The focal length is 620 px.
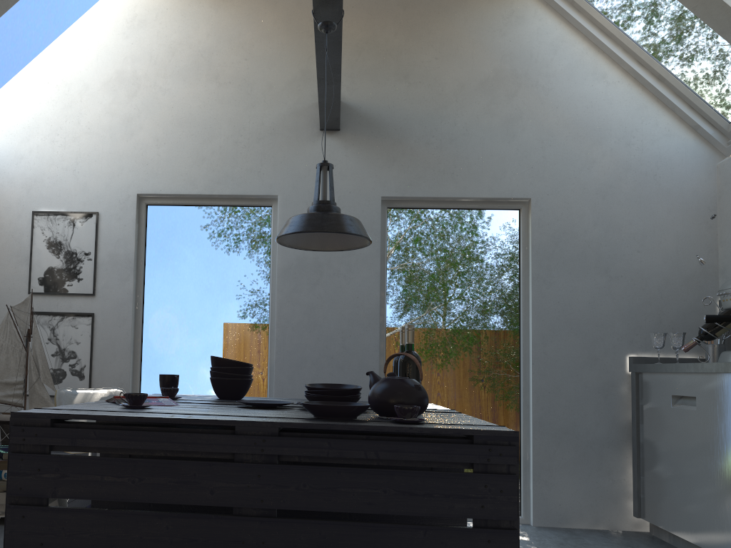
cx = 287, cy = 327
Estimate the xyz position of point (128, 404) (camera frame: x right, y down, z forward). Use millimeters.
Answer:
(-572, 275, 2227)

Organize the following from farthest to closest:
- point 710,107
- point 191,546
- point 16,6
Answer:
point 16,6
point 710,107
point 191,546

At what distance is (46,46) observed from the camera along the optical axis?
11.7 meters

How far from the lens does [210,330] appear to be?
4.31m

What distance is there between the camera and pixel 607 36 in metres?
4.09

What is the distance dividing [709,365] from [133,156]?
12.0 ft

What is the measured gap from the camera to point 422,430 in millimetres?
1798

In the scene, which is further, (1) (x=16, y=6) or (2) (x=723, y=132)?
(1) (x=16, y=6)

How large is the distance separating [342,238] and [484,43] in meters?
2.24

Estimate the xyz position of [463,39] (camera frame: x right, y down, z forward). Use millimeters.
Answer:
(1206, -1947, 4224)

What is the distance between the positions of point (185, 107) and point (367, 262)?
65.3 inches

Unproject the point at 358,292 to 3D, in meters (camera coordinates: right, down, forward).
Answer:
(0.47, -0.23, 4.16)

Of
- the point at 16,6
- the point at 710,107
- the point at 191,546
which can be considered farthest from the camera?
the point at 16,6

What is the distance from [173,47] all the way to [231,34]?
1.36 feet

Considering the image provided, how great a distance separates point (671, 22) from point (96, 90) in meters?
3.69

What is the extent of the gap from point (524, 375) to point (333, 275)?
4.61ft

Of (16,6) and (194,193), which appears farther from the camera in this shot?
(16,6)

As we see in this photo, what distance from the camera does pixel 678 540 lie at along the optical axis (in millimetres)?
3566

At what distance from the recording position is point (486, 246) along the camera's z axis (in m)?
4.19

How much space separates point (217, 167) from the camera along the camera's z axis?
429cm

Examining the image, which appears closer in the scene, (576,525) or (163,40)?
(576,525)

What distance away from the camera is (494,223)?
420 centimetres

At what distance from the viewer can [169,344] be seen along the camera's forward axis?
4.32 metres
